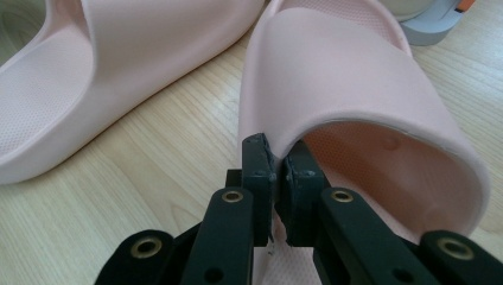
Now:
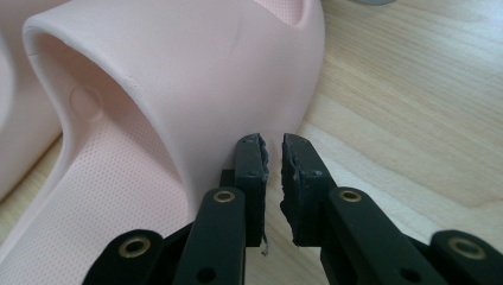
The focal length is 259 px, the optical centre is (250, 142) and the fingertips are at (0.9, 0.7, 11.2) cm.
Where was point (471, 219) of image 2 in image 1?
[486, 238]
